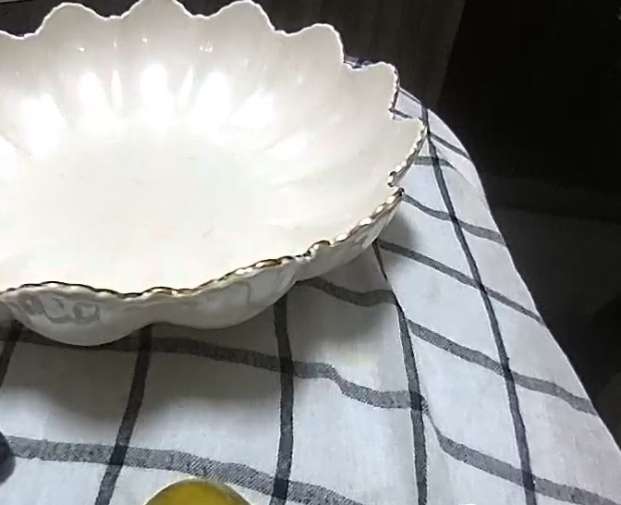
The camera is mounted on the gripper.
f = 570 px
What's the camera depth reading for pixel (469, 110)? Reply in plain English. About 34.1 inches.
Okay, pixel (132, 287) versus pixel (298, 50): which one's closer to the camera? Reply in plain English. I'd say pixel (132, 287).
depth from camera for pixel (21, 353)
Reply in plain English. 8.5 inches.
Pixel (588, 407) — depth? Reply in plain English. Somewhere near 9.3 inches.
